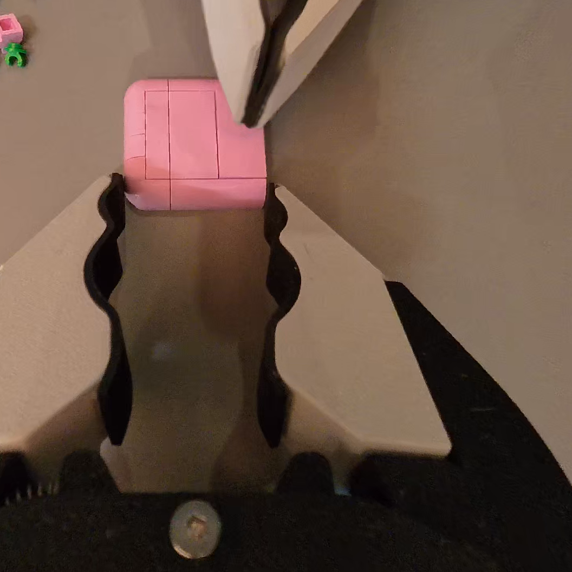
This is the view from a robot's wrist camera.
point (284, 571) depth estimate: 5.2 cm
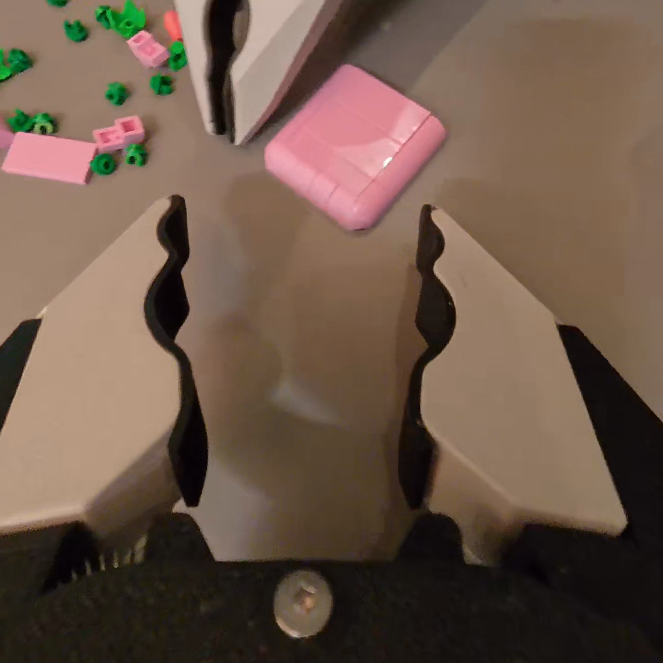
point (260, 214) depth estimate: 17.0 cm
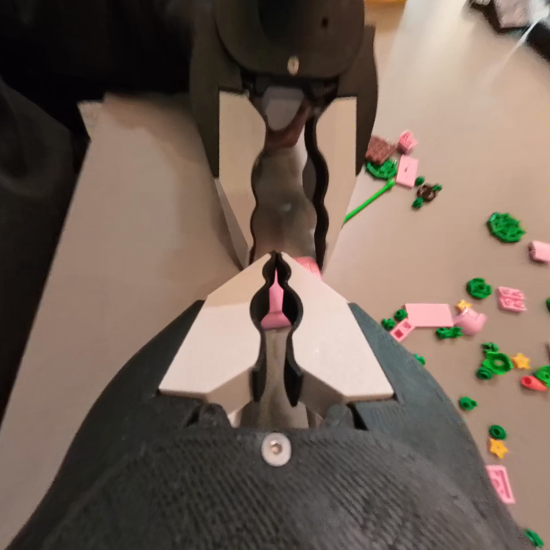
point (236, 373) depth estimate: 6.8 cm
